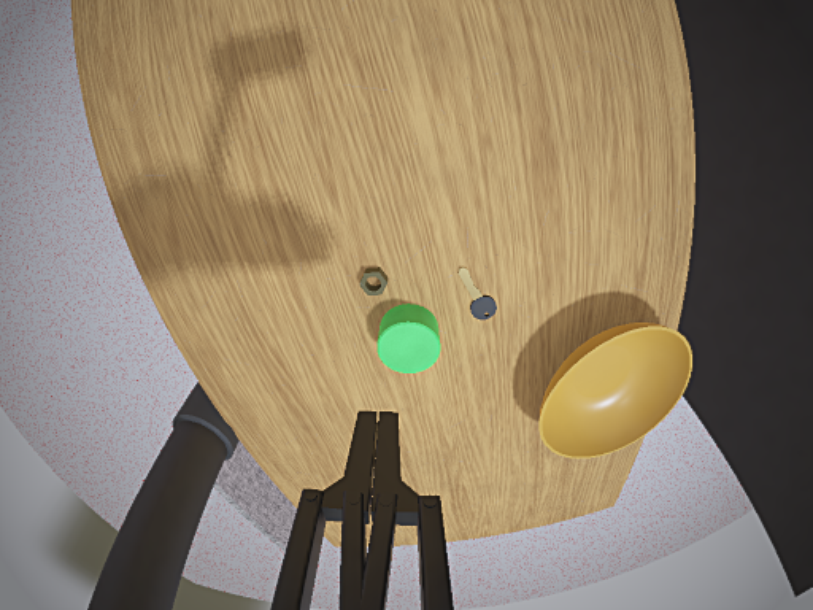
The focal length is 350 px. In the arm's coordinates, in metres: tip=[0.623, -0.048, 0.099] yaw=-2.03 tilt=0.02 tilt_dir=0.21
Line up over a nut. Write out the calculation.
Nut: at (369, 286)
Where the gripper would land: (394, 280)
Offset right in the picture ≈ -0.020 m
Offset up in the picture ≈ -0.003 m
Picture right, in the arm's axes = (cos(yaw), sin(yaw)) = (cos(-2.03), sin(-2.03)) = (-0.443, -0.896)
Picture up, in the arm's axes = (-sin(yaw), cos(yaw)) = (0.896, -0.443)
Move = offset right × picture right + offset up × picture up = -0.020 × (-0.443, -0.896) + (-0.003) × (0.896, -0.443) = (0.006, 0.019) m
Target = tip + move = (0.623, -0.048) + (0.006, 0.019) = (0.629, -0.029) m
Distance to move = √(0.006² + 0.019²) = 0.01992 m
Lined up already (within 0.02 m)? 0.01992 < 0.02, so yes
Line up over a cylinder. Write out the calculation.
Cylinder: at (408, 339)
Where the gripper would land: (394, 280)
Offset right in the picture ≈ 0.012 m
Offset up in the picture ≈ -0.034 m
Picture right, in the arm's axes = (cos(yaw), sin(yaw)) = (cos(-2.03), sin(-2.03)) = (-0.443, -0.896)
Picture up, in the arm's axes = (-sin(yaw), cos(yaw)) = (0.896, -0.443)
Move = offset right × picture right + offset up × picture up = 0.012 × (-0.443, -0.896) + (-0.034) × (0.896, -0.443) = (-0.036, 0.004) m
Target = tip + move = (0.623, -0.048) + (-0.036, 0.004) = (0.587, -0.044) m
Distance to move = √((-0.036)² + 0.004²) = 0.036 m
Lined up already (within 0.02 m)? 0.036 ≥ 0.02, so no
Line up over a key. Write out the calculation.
Key: at (478, 297)
Where the gripper would land: (394, 280)
Offset right in the picture ≈ 0.068 m
Offset up in the picture ≈ -0.012 m
Picture right, in the arm's axes = (cos(yaw), sin(yaw)) = (cos(-2.03), sin(-2.03)) = (-0.443, -0.896)
Picture up, in the arm's axes = (-sin(yaw), cos(yaw)) = (0.896, -0.443)
Move = offset right × picture right + offset up × picture up = 0.068 × (-0.443, -0.896) + (-0.012) × (0.896, -0.443) = (-0.041, -0.056) m
Target = tip + move = (0.623, -0.048) + (-0.041, -0.056) = (0.582, -0.104) m
Distance to move = √((-0.041)² + (-0.056)²) = 0.069 m
Lined up already (within 0.02 m)? 0.069 ≥ 0.02, so no
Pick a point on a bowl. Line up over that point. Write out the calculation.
Bowl: at (615, 389)
Where the gripper would land: (394, 280)
Offset right in the picture ≈ 0.241 m
Offset up in the picture ≈ -0.118 m
Picture right, in the arm's axes = (cos(yaw), sin(yaw)) = (cos(-2.03), sin(-2.03)) = (-0.443, -0.896)
Picture up, in the arm's axes = (-sin(yaw), cos(yaw)) = (0.896, -0.443)
Move = offset right × picture right + offset up × picture up = 0.241 × (-0.443, -0.896) + (-0.118) × (0.896, -0.443) = (-0.212, -0.164) m
Target = tip + move = (0.623, -0.048) + (-0.212, -0.164) = (0.411, -0.212) m
Distance to move = √((-0.212)² + (-0.164)²) = 0.268 m
Lined up already (within 0.02 m)? 0.268 ≥ 0.02, so no
